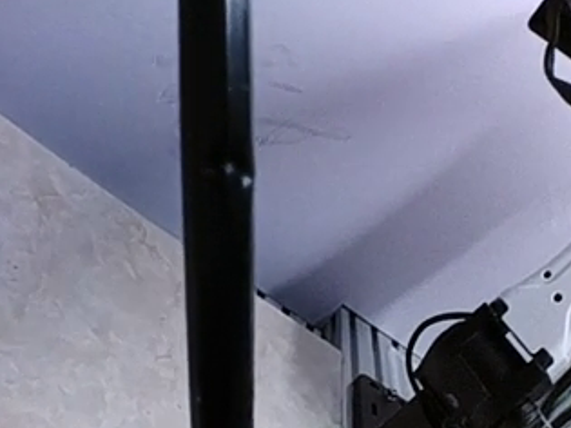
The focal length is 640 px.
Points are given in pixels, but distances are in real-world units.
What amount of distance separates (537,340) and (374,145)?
0.856ft

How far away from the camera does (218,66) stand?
6.1cm

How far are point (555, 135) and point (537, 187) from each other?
5.6cm

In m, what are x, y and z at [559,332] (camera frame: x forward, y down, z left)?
(0.406, 0.081, -0.187)

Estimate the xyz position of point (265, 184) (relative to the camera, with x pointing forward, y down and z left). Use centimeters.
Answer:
(62.1, -2.9, 1.9)

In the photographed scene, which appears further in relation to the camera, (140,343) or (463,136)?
(463,136)

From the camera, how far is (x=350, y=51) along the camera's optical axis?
57.0 centimetres

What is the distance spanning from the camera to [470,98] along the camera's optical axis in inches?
23.01

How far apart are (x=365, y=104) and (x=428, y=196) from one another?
4.44 inches

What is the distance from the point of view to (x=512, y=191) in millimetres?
619

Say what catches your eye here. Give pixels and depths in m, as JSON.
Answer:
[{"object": "shaft", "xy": [214, 115], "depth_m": 0.062}]

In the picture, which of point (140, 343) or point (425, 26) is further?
point (425, 26)

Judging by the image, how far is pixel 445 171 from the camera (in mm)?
612

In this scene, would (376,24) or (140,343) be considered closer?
(140,343)

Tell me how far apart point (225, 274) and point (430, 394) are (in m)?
0.408

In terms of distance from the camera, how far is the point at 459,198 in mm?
623

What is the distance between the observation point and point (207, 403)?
0.229 feet

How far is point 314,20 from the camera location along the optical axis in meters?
0.560
